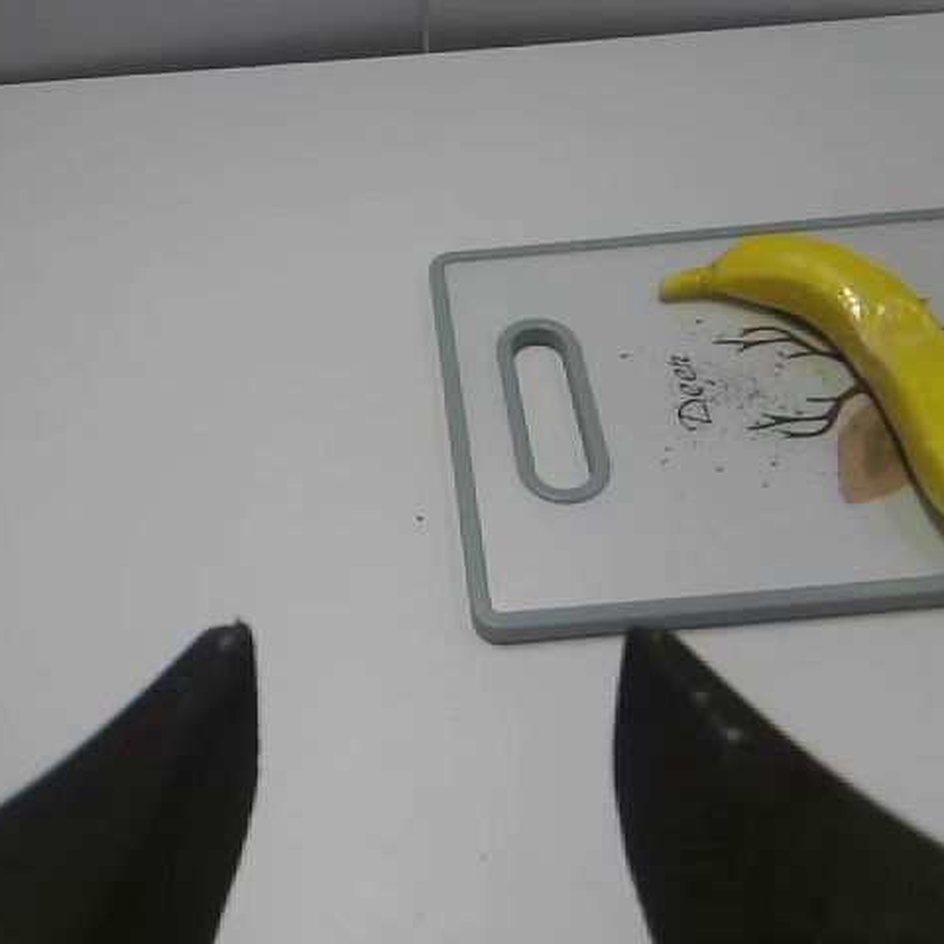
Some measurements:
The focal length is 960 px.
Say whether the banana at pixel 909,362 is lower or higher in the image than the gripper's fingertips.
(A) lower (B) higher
B
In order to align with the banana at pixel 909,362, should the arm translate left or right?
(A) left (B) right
B
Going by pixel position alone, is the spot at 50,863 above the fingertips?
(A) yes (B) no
B
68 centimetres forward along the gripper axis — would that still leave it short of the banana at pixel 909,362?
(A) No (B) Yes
A
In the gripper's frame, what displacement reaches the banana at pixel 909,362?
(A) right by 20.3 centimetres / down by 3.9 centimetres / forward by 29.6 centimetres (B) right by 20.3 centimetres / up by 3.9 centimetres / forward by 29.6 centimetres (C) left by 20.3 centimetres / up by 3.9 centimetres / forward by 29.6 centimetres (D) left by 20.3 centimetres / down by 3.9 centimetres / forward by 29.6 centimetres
A
